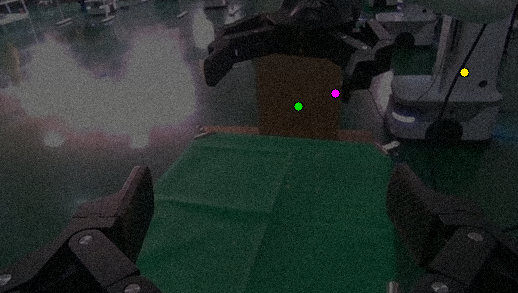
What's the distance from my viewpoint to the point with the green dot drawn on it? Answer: roughly 184 centimetres
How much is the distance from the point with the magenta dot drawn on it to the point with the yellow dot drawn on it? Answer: roughly 93 centimetres
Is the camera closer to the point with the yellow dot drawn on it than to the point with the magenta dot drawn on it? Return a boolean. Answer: false
